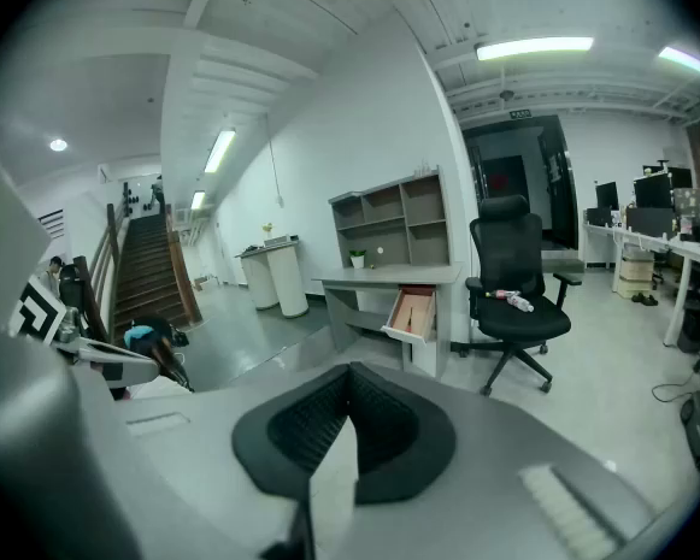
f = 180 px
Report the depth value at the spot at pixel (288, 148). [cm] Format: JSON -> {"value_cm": 177.1}
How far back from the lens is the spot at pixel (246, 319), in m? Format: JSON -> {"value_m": 1.974}
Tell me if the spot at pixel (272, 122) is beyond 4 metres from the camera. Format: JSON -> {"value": false}
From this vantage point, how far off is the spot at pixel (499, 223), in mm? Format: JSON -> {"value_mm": 1100}
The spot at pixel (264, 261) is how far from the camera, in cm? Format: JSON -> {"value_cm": 218.6}
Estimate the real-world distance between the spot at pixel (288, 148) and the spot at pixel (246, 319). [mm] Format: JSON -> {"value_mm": 2066}
